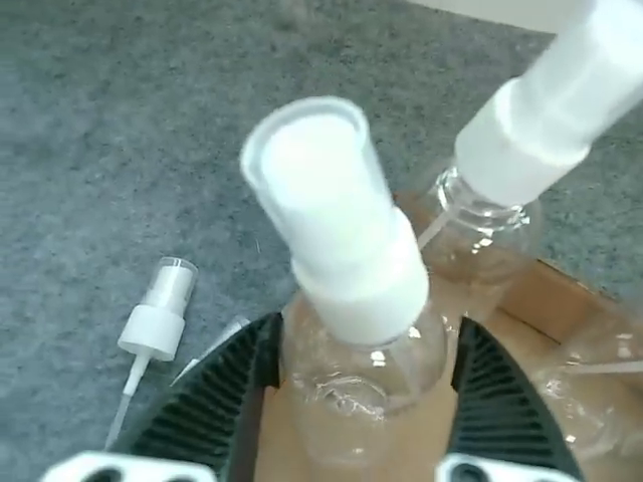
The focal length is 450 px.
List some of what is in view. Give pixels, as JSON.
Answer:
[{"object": "gripped capped bottle", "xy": [362, 373]}]

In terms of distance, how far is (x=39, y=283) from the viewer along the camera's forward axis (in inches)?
8.33

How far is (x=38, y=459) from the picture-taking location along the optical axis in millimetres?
176

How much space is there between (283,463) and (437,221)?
0.368 feet

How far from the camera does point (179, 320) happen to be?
7.42 inches

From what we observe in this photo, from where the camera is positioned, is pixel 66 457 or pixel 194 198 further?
pixel 194 198

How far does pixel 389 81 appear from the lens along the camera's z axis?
10.62 inches

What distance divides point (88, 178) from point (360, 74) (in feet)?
0.535

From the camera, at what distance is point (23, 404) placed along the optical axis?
186mm

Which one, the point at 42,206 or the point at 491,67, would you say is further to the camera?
the point at 491,67

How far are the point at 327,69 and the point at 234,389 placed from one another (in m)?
0.228

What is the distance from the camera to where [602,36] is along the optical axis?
0.236 feet

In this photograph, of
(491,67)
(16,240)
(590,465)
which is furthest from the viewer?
(491,67)

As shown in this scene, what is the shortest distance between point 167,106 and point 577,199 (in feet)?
0.749

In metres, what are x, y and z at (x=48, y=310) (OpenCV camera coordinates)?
(-0.128, 0.031, 0.205)

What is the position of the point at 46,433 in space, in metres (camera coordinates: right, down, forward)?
(-0.114, 0.077, 0.181)

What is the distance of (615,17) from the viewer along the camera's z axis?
2.84 inches

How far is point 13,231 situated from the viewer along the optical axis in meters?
0.225
